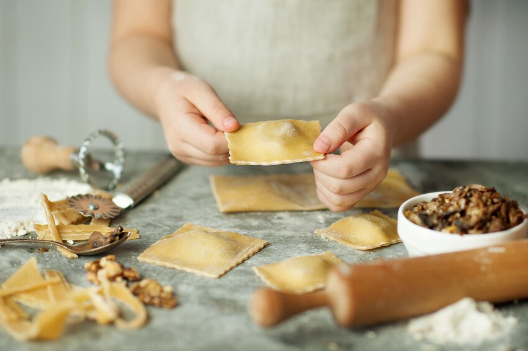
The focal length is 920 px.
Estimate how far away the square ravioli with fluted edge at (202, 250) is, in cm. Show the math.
Edge pixels: (137, 258), (267, 242)
True span across the line of sight ≈ 9.7 cm
Span in pixels = √((267 - 137)² + (258 - 242)²) = 131 px
Distance = focal length × true span / span in pixels = 920 × 9.7 / 131 = 68.1 cm
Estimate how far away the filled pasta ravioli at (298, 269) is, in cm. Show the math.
Edge pixels: (260, 278), (343, 262)
True span across the line of sight ≈ 5.9 cm
Span in pixels = √((343 - 260)² + (278 - 262)²) = 85 px
Distance = focal length × true span / span in pixels = 920 × 5.9 / 85 = 63.9 cm
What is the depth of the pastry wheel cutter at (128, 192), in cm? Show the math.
Edge pixels: (74, 211), (185, 164)
True span across the line of sight ≈ 10.2 cm
Span in pixels = √((185 - 74)² + (211 - 164)²) = 121 px
Distance = focal length × true span / span in pixels = 920 × 10.2 / 121 = 77.6 cm
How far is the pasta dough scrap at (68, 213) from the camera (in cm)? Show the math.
Edge pixels: (49, 203), (90, 219)
True span across the line of sight ≈ 3.6 cm
Span in pixels = √((90 - 49)² + (219 - 203)²) = 44 px
Distance = focal length × true span / span in pixels = 920 × 3.6 / 44 = 75.3 cm
